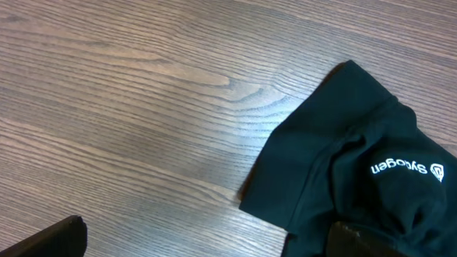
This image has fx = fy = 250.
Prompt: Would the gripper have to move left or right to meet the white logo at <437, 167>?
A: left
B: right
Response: B

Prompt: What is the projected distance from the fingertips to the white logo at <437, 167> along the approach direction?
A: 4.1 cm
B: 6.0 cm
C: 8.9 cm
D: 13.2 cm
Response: D

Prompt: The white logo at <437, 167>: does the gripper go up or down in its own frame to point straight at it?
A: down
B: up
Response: A

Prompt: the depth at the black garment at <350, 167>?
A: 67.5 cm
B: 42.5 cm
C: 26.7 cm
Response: C

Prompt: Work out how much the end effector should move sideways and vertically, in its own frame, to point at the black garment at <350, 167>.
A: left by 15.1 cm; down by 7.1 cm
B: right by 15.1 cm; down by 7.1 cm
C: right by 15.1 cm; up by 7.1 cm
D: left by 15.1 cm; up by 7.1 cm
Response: B

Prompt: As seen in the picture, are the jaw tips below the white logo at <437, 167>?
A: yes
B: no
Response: A

